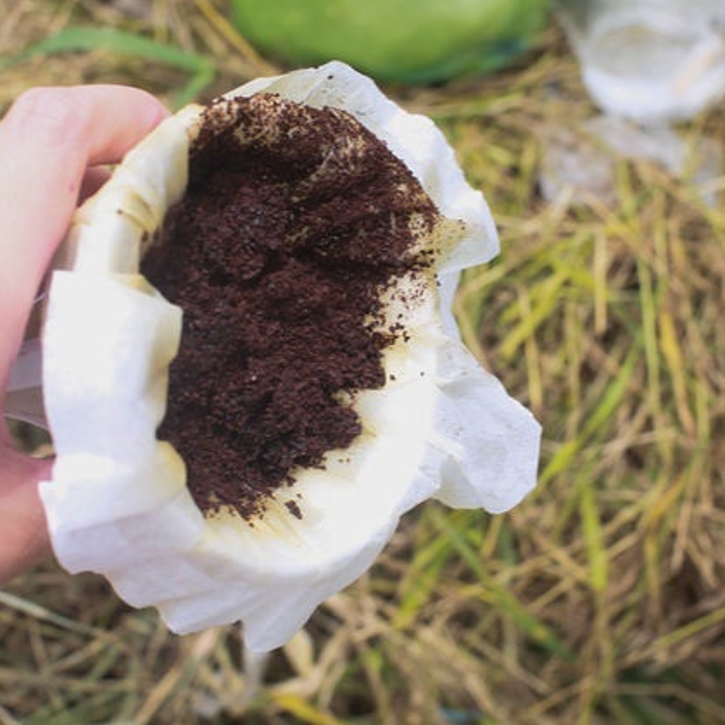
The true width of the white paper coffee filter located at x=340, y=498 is 0.110 m.
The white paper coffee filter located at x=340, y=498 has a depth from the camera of 0.334 m.
